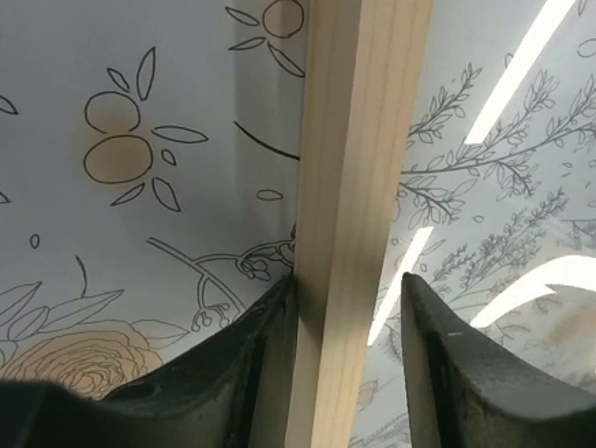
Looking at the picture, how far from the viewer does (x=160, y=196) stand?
0.386ft

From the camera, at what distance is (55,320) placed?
0.13 meters

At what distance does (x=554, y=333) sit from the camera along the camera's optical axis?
0.25 meters

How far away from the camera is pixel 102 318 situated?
0.433 ft

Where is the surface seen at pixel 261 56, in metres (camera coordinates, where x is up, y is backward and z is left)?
(0.033, -0.107, 0.007)

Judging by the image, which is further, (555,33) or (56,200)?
(555,33)

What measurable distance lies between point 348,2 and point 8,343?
4.06 inches

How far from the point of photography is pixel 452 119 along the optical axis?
0.452ft

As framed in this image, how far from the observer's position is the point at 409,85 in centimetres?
10.4

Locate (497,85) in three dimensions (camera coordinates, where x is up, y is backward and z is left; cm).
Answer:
(3.7, -13.7, -5.3)

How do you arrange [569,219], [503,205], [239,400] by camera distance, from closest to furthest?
[239,400] < [503,205] < [569,219]

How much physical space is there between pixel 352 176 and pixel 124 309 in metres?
0.07

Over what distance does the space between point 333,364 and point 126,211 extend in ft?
0.21

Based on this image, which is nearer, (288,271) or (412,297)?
(412,297)

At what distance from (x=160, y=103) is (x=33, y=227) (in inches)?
1.39

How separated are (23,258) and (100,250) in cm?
1.4

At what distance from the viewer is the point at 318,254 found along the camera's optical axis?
0.13m

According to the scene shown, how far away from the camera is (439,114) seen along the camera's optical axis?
0.14 meters

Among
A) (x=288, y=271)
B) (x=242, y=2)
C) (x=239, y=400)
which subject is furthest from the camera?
(x=288, y=271)

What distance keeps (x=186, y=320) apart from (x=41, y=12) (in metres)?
0.08

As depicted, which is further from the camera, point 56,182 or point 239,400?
point 56,182

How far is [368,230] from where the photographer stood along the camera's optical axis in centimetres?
12.0

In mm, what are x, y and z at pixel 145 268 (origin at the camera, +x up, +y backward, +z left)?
(-10, -128, 35)
